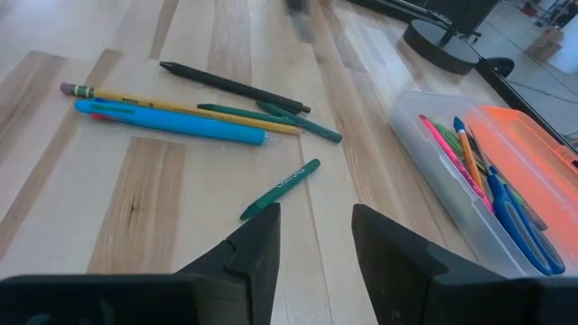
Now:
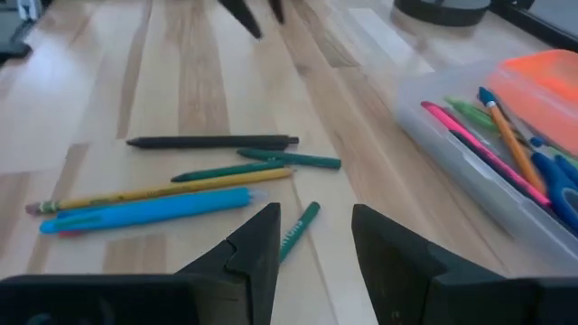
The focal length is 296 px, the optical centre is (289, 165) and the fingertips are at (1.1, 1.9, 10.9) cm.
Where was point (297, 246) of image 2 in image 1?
[296, 187]
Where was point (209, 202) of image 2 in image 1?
[231, 131]
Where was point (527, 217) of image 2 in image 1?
[476, 212]
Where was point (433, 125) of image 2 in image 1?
[421, 131]
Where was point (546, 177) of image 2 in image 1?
[493, 192]
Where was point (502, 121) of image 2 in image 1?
[468, 146]
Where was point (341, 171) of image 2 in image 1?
[340, 145]
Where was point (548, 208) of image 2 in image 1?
[492, 211]
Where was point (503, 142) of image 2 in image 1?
[467, 161]
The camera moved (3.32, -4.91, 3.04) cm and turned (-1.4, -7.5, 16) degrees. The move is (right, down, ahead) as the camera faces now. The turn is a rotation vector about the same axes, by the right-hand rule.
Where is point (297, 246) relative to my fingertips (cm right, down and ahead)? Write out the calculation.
Same point in image 1: (296, 187)
Lens distortion: small
Corrected for the turn = (296, 187) rotated by (1.4, 7.5, -16) degrees = (339, 172)
Parallax in y = 172 - 246 = -74 px
Pixels from centre = 172 - 165 = 7 px
Depth = (focal length · move down - pixels from centre · move ahead) / parallax = (296 · (-4.91) - 7 · 3.04) / (-74) = (-1453.36 - 21.28) / (-74) = -1474.64 / (-74) = 19.9 cm
Right of the camera = (x - centre x) · depth / focal length = (297 - 289) · 19.9 / 296 = 0.5 cm
Down from the camera = (y - centre y) · depth / focal length = (246 - 165) · 19.9 / 296 = 5.4 cm
From the fingertips = (right, down, depth) - fingertips = (0.5, 5.4, 19.9) - (1.1, 1.9, 10.9) = (-0.6, 3.5, 9.0) cm
If I closed now, would that point be between the fingertips? no
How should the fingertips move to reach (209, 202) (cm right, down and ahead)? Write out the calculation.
Same point in image 1: (231, 131)
Lens distortion: small
Corrected for the turn = (231, 131) rotated by (1.4, 7.5, -16) degrees = (262, 136)
Parallax in y = 136 - 202 = -66 px
Pixels from centre = 136 - 165 = -29 px
Depth = (focal length · move down - pixels from centre · move ahead) / parallax = (296 · (-4.91) - (-29) · 3.04) / (-66) = (-1453.36 - (-88.16)) / (-66) = -1365.2 / (-66) = 20.7 cm
Right of the camera = (x - centre x) · depth / focal length = (209 - 289) · 20.7 / 296 = -5.6 cm
Down from the camera = (y - centre y) · depth / focal length = (202 - 165) · 20.7 / 296 = 2.6 cm
From the fingertips = (right, down, depth) - fingertips = (-5.6, 2.6, 20.7) - (1.1, 1.9, 10.9) = (-6.7, 0.7, 9.8) cm
If I closed now, would that point be between the fingertips? no
